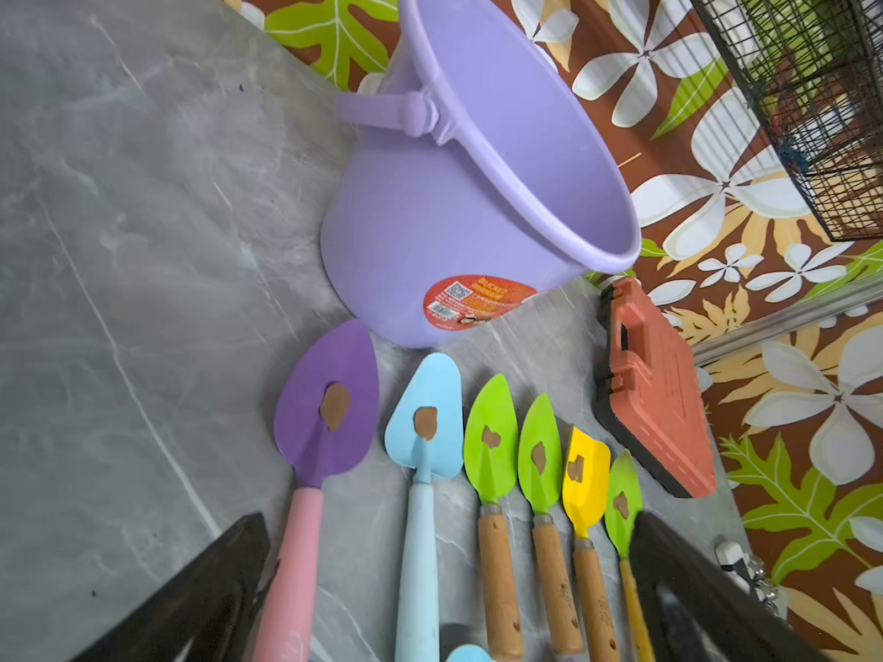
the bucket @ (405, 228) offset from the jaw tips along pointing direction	158 mm
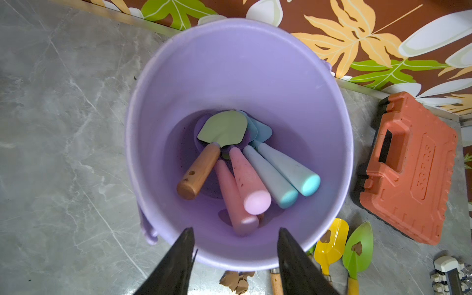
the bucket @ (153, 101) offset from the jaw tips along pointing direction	82 mm
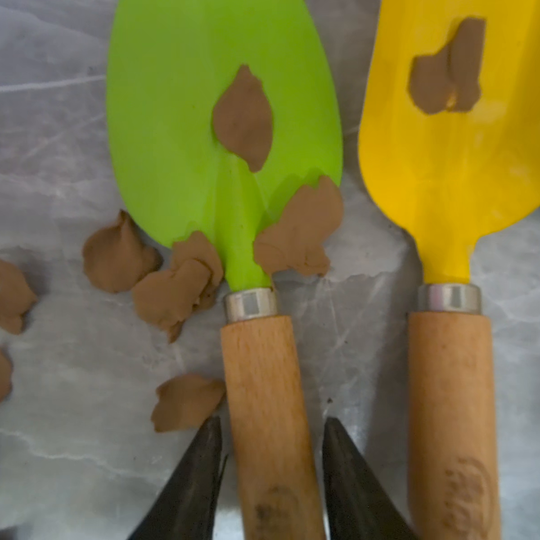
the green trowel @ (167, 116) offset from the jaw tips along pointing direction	42 mm
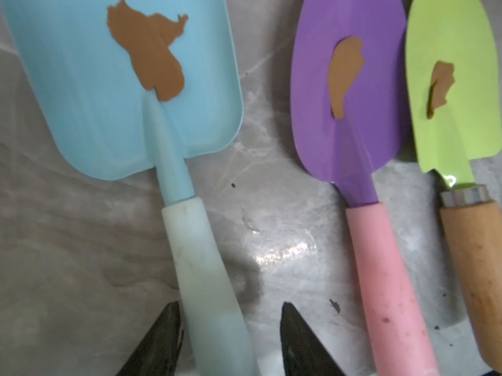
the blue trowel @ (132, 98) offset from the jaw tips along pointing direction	36 mm
